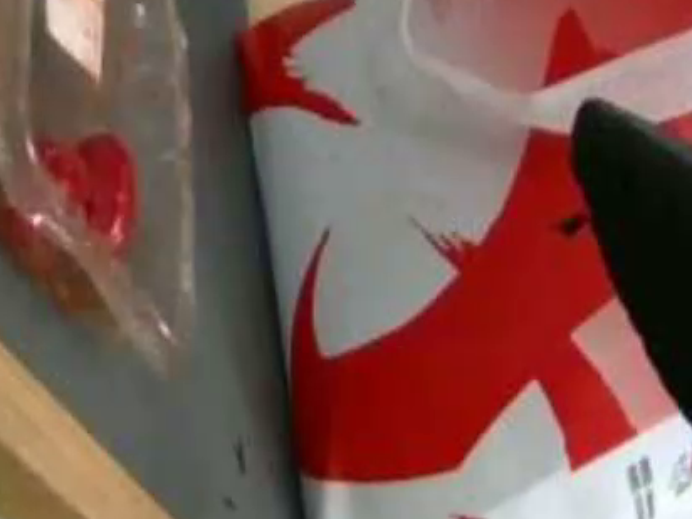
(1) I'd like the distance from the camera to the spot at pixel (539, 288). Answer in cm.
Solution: Close to 38.7 centimetres.
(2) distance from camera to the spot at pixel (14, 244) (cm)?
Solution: About 22.7 centimetres.
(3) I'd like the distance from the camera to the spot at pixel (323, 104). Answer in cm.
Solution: Somewhere near 47.4 centimetres.
